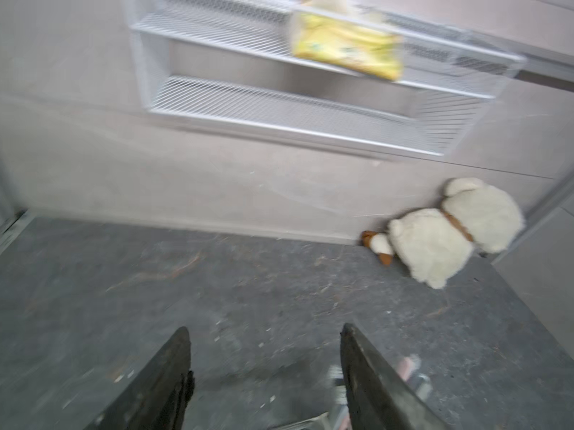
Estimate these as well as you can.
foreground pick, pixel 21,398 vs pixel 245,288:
pixel 21,398
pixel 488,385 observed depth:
45 cm
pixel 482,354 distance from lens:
49 cm
